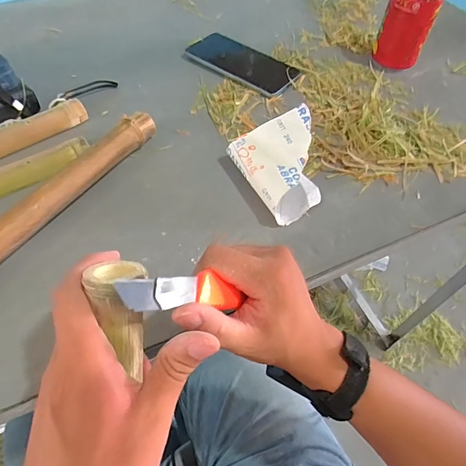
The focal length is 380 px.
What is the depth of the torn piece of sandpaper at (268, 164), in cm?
39.5
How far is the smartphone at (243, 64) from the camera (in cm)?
54.1
